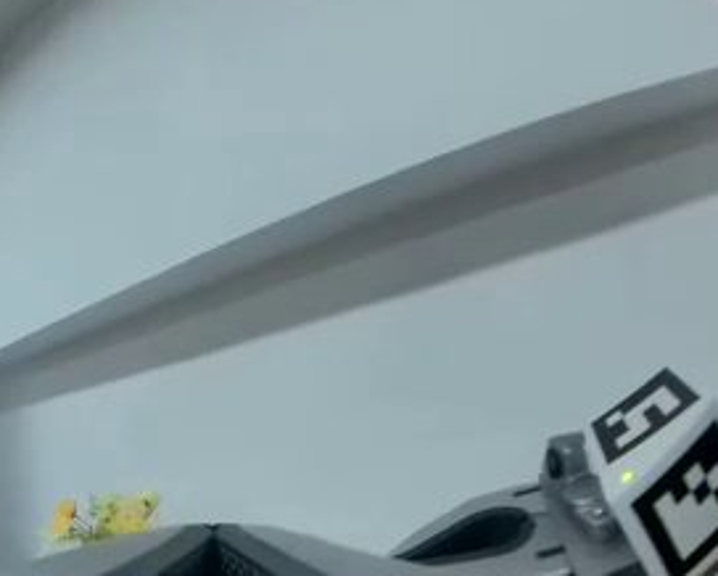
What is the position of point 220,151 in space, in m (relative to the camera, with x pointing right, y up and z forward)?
(-0.268, 0.287, 0.771)

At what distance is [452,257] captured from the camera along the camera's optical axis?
78.4 centimetres

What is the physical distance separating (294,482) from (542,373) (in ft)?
1.63

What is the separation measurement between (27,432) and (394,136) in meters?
1.31

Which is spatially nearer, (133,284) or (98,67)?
(133,284)

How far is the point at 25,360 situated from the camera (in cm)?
95.5

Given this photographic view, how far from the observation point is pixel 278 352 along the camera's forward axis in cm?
80.7

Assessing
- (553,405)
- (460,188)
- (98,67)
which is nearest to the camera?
(553,405)

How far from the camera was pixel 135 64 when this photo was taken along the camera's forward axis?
0.92 metres

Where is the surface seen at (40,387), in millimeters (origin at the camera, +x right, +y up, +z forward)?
(-953, -303, 928)

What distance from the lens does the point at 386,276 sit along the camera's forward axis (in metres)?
0.80

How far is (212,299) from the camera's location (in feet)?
2.84

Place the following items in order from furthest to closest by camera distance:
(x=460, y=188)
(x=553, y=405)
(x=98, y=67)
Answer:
1. (x=98, y=67)
2. (x=460, y=188)
3. (x=553, y=405)

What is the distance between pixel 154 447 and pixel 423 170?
2.717 feet

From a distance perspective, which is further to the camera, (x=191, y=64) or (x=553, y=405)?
(x=191, y=64)

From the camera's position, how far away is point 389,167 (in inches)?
26.75

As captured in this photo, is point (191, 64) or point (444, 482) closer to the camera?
point (444, 482)

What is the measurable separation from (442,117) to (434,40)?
179 millimetres

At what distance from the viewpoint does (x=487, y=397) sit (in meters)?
0.71

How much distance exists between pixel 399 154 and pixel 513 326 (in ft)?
1.15

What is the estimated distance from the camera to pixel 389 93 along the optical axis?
0.72 meters

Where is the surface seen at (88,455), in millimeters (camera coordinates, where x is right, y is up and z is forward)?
(-700, -460, 840)

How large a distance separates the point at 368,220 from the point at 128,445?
780 mm
